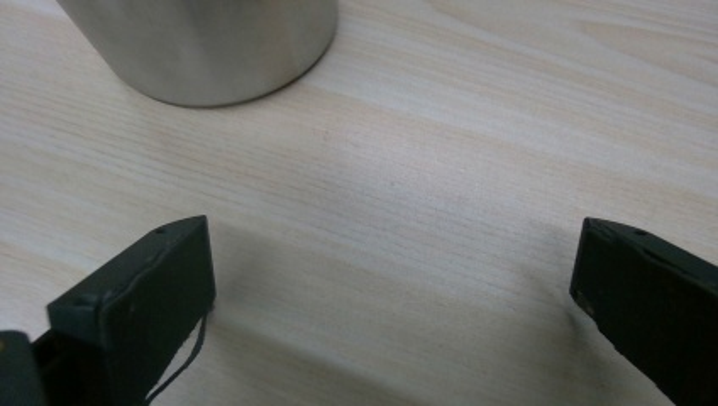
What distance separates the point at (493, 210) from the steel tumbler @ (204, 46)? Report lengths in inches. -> Approximately 4.1 inches
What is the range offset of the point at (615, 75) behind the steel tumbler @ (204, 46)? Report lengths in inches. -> Approximately 1.2 inches
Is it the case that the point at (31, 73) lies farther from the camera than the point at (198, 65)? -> Yes
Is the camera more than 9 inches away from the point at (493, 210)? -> No
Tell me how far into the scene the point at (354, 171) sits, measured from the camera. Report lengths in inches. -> Approximately 4.9 inches
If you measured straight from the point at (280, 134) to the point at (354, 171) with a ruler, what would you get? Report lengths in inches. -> Approximately 1.2 inches
